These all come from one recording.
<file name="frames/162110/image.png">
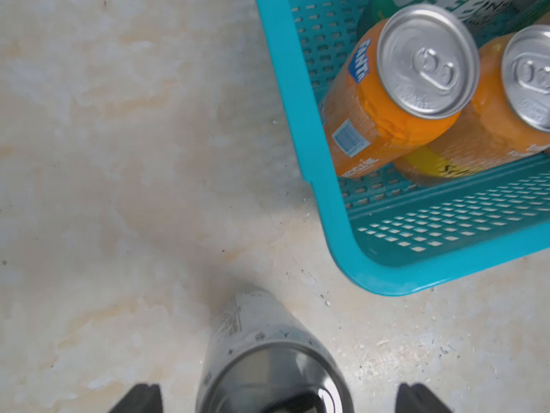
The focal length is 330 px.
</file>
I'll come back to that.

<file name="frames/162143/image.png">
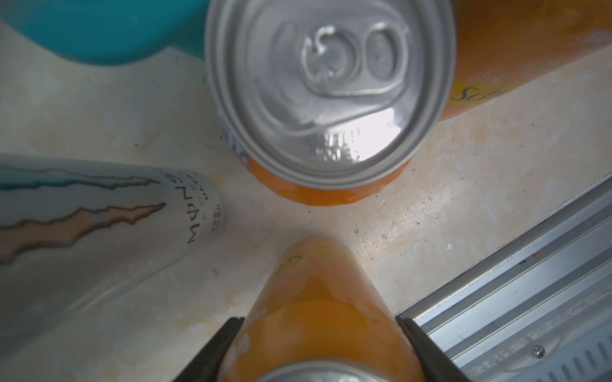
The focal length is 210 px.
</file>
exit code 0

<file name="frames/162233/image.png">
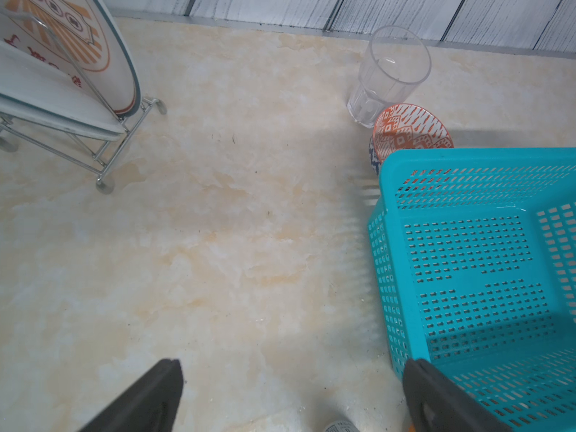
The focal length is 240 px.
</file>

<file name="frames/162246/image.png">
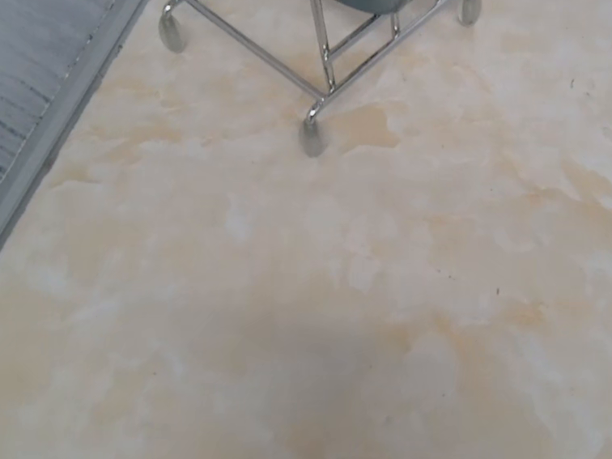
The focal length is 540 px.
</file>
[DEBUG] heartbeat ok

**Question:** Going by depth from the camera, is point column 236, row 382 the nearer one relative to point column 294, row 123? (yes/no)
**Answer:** yes

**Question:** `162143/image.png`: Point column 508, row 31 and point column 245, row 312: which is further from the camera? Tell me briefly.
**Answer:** Looks like point column 245, row 312.

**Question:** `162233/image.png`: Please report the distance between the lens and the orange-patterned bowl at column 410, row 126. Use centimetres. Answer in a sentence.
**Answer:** That's 33.7 cm.

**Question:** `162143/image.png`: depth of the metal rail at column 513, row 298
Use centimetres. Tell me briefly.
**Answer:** Close to 17.4 cm.

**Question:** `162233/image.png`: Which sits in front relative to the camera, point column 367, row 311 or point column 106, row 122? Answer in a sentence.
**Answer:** Point column 106, row 122 is closest.

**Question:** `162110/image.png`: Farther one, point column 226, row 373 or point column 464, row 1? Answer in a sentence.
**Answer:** That's point column 464, row 1.

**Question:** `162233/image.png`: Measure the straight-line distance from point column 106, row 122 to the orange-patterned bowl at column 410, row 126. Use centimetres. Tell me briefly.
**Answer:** 34.5 cm

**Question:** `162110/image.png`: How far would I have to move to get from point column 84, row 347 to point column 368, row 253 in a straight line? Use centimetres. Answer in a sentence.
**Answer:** That's roughly 20.3 cm.

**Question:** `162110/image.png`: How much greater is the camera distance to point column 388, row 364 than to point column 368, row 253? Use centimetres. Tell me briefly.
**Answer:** 8.8 cm.

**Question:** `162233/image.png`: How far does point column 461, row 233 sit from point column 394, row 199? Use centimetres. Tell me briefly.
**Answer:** ~20.2 cm

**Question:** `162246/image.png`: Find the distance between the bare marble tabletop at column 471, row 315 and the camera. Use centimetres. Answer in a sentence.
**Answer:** It's 21.7 cm away.

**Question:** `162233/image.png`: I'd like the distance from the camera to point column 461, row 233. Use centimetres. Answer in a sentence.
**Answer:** That's 35.4 cm.

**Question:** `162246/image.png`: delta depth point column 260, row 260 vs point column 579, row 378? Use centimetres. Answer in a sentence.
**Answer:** That's about 4.2 cm.

